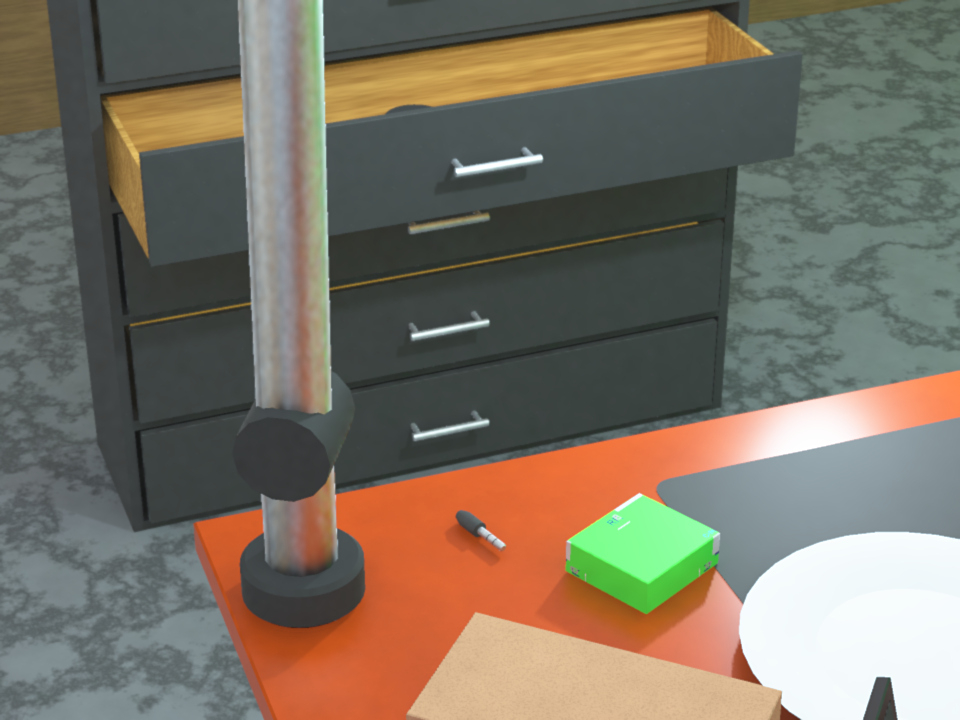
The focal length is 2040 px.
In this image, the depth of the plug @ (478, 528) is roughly 5.2 feet.
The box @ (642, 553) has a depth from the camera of 5.0 feet.
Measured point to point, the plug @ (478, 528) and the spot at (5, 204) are 7.8 feet apart.
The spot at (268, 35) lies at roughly 4.1 feet from the camera.
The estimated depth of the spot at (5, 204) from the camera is 12.2 feet.
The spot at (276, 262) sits 4.4 feet from the camera.
